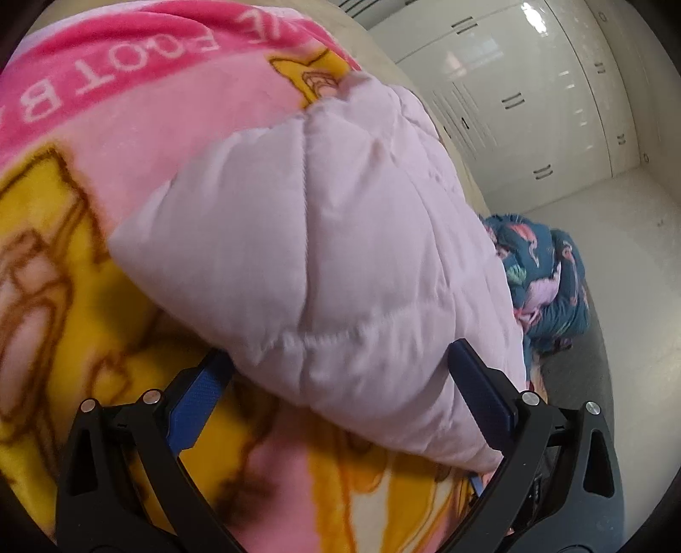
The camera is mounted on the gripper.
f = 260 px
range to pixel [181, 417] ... 6.1 cm.
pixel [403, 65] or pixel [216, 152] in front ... Pixel [216, 152].
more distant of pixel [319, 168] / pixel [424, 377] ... Pixel [424, 377].
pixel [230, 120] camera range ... 15.9 cm.
